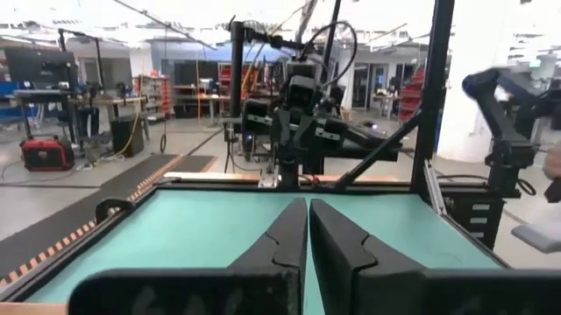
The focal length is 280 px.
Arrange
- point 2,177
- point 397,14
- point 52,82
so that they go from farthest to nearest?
point 397,14, point 52,82, point 2,177

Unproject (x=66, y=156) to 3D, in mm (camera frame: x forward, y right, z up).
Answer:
(3104, -2396, 45)

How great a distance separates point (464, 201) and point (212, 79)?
435.1 centimetres

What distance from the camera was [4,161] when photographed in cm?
304.9

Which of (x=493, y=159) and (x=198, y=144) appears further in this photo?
(x=198, y=144)

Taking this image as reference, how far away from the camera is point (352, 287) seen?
6.1 centimetres

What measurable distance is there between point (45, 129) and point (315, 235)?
4.662m

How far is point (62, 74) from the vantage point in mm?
3575

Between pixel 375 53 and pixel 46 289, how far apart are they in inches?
186.53

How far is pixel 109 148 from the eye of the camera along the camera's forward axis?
3.577 meters

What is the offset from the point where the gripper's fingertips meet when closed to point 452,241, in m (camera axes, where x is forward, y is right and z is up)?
(0.437, 0.320, -0.138)

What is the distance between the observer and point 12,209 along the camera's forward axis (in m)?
2.099

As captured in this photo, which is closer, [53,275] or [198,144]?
[53,275]

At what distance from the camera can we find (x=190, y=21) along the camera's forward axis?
14.260 feet

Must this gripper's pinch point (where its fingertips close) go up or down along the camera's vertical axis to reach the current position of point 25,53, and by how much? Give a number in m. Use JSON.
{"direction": "up", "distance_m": 1.259}

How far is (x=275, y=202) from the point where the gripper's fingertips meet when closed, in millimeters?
552

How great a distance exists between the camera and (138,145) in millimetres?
3647

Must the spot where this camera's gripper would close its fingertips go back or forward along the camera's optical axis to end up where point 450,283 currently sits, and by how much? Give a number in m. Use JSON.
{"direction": "back", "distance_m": 0.074}

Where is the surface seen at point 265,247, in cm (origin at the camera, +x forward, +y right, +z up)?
(6.7, -0.4, -2.1)

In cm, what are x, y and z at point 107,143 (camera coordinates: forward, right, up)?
(373.7, -232.9, 22.8)

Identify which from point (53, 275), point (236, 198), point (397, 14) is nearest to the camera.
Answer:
point (53, 275)

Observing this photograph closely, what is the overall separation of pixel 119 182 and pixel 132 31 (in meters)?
2.924

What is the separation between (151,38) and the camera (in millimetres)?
4394

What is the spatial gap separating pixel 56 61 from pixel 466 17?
16.516ft

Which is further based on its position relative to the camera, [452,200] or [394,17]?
[394,17]

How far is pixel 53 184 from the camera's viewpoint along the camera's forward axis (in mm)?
2544

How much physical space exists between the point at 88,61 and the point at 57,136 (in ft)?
5.128
